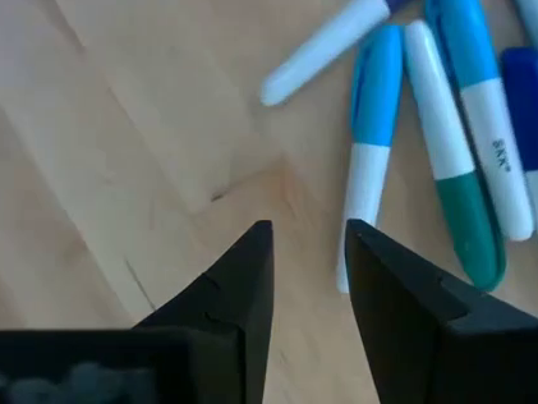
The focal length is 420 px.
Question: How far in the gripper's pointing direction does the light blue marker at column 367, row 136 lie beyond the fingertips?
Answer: 1.3 in

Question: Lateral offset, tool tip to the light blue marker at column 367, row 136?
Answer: 0.7 in right

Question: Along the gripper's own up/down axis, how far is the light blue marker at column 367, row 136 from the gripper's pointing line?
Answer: 0.8 in up

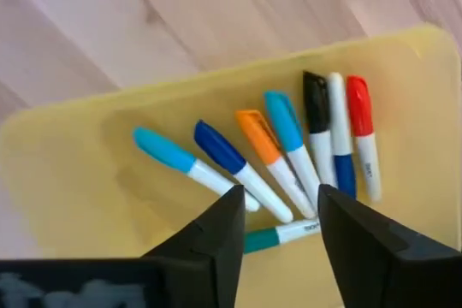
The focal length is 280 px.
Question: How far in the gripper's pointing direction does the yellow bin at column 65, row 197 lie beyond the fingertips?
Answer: 2.4 in

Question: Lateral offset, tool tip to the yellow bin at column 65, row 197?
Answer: 5.3 in left

